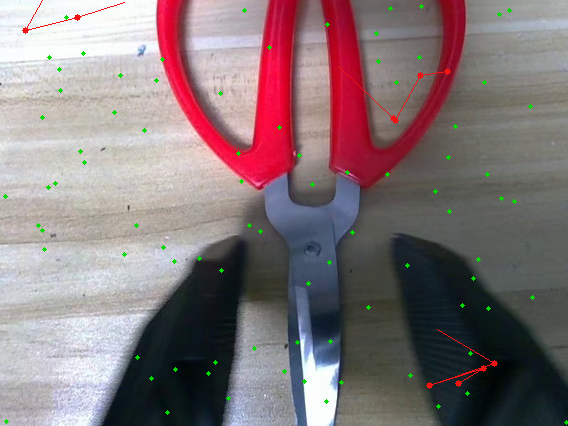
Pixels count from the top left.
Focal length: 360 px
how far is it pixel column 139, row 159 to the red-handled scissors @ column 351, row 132 around 63 millimetres
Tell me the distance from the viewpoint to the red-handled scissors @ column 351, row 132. around 103 millimetres
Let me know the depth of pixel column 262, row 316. around 102 millimetres
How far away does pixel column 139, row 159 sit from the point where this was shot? around 108 millimetres
